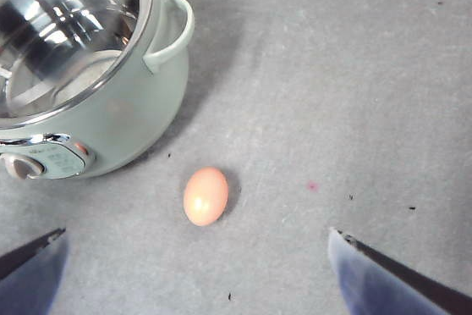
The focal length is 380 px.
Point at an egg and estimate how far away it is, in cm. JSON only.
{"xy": [205, 196], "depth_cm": 36.1}
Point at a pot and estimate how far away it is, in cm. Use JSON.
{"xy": [134, 106], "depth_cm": 35.4}
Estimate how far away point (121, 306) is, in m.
0.37
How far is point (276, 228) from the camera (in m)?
0.37
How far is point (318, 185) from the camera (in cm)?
37.5
